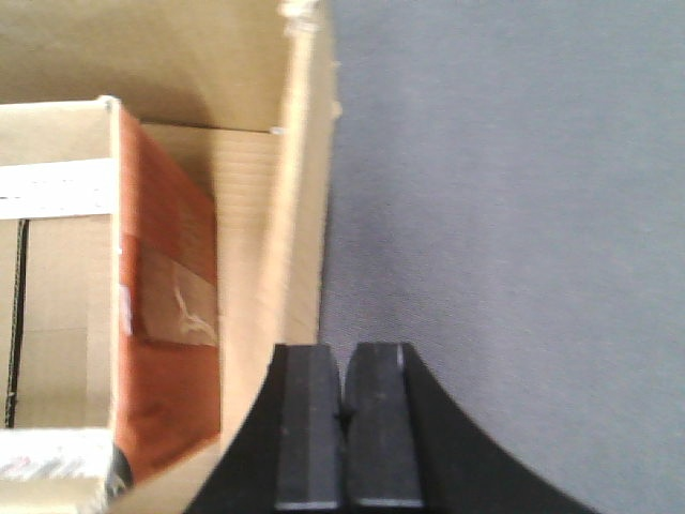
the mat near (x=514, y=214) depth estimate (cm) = 36.8
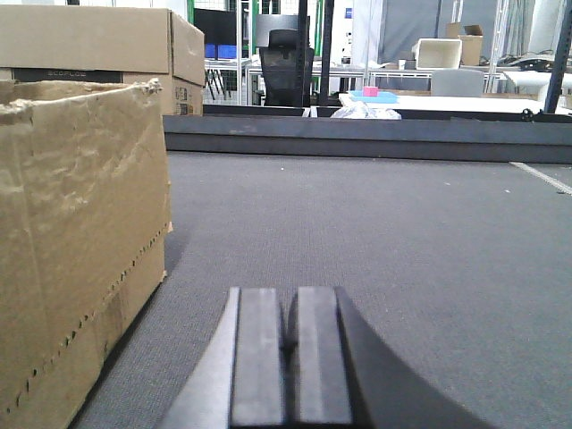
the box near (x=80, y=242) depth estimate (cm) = 25.4
